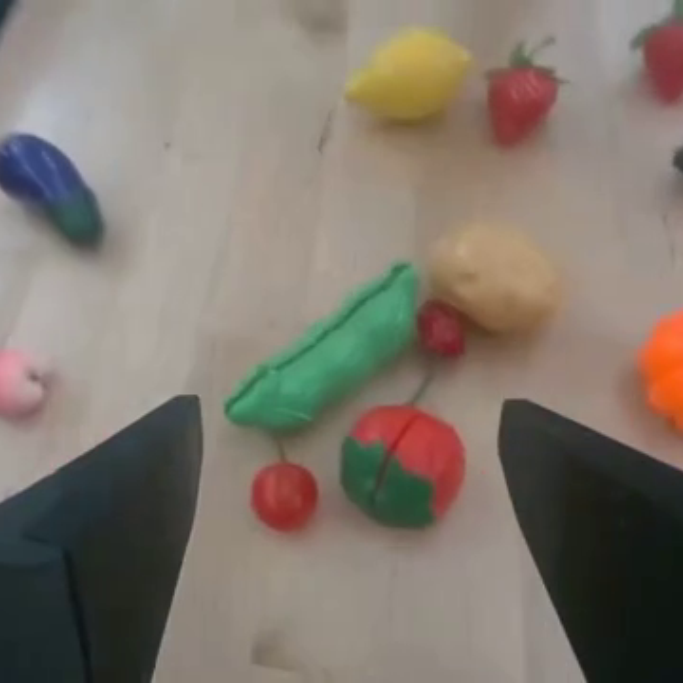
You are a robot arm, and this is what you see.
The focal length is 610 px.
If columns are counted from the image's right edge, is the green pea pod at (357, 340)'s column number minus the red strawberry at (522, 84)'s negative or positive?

positive

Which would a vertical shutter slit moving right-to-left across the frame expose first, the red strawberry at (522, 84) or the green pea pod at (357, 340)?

the red strawberry

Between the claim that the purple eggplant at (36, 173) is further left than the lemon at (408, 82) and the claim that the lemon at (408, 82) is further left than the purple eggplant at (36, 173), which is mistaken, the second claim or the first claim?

the second claim

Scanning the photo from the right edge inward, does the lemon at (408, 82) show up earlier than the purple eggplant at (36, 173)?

yes

